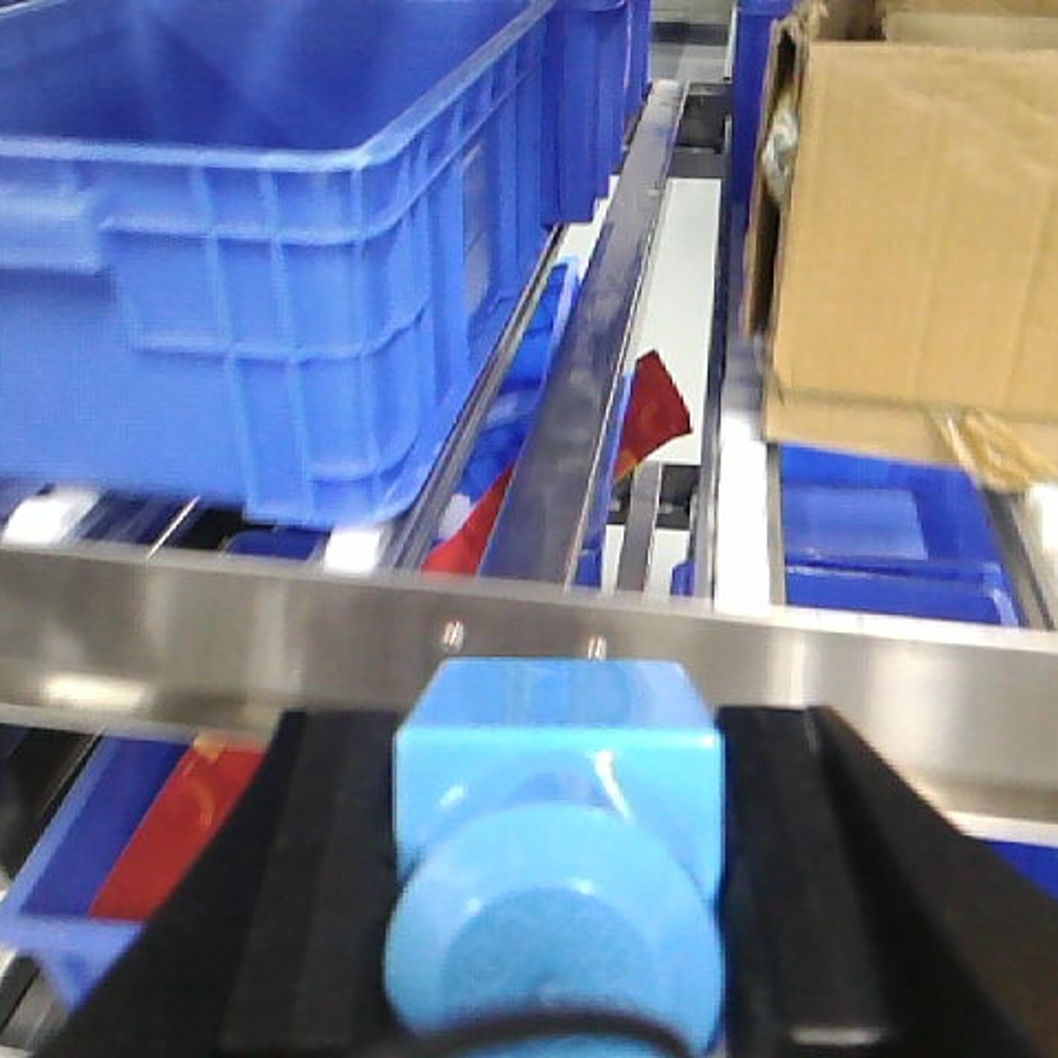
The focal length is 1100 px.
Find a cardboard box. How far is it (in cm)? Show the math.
Location: (1017, 221)
Edges: (995, 486), (1024, 51)
Apparent size = √((1024 - 995)² + (486 - 51)²) = 436 px
Physical size ≈ 19.3 cm
Depth = focal length × physical size / apparent size = 1100 × 19.3 / 436 = 48.7 cm
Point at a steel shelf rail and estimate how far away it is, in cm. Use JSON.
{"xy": [113, 598], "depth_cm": 45.6}
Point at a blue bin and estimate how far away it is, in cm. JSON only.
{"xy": [179, 221], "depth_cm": 42.3}
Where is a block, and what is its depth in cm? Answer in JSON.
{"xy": [554, 816], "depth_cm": 9.5}
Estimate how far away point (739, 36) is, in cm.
81.1
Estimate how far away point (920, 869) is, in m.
0.086
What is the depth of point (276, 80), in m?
0.789
